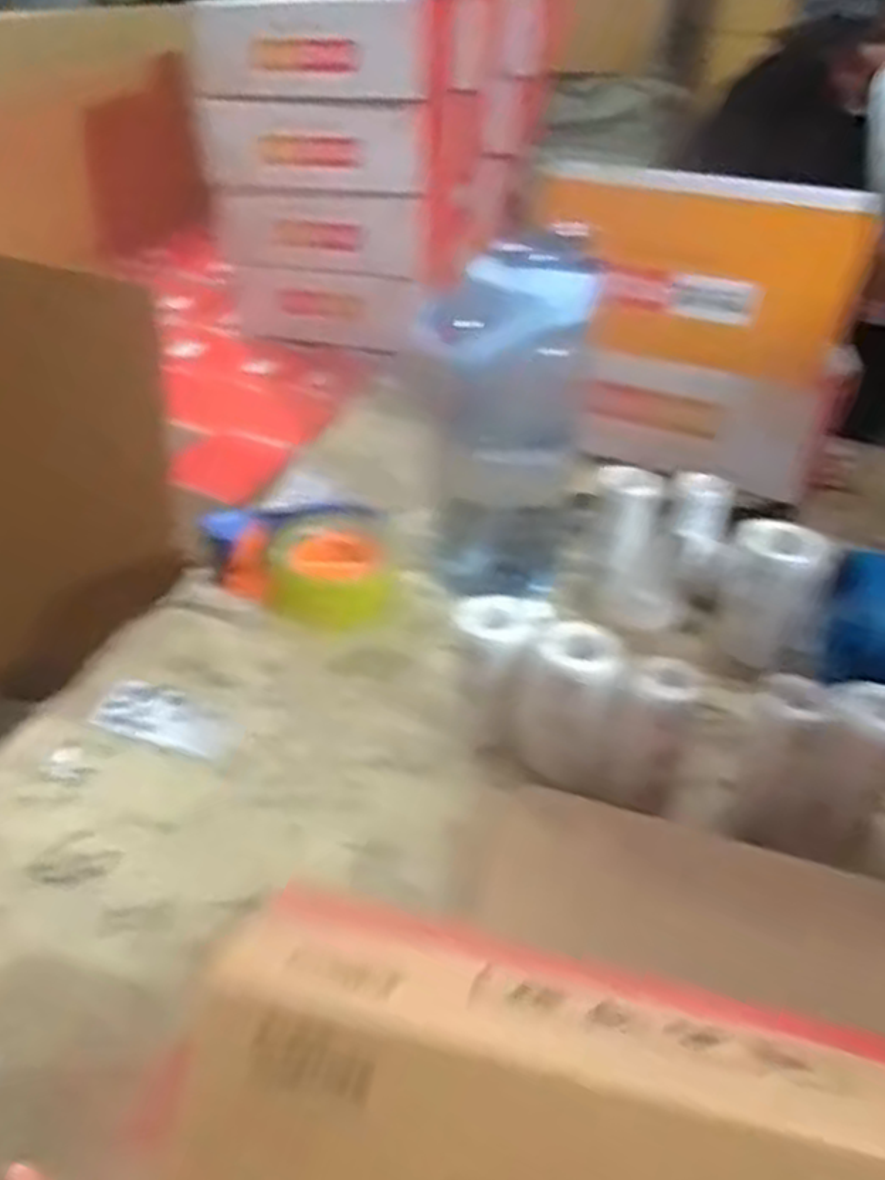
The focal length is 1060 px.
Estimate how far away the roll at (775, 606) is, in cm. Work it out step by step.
Edge pixels: (792, 522), (753, 673)
Real size: about 11.6 cm
Size in pixels = sqrt((792 - 753)^2 + (673 - 522)^2) = 156 px
Distance from the camera = focal length * real size / size in pixels = 1060 * 11.6 / 156 = 78.8 cm
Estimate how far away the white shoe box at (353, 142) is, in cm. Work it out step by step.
Edge pixels: (199, 147), (477, 145)
Real size: about 37.0 cm
Size in pixels = sqrt((477 - 199)^2 + (147 - 145)^2) = 278 px
Distance from the camera = focal length * real size / size in pixels = 1060 * 37.0 / 278 = 141.1 cm
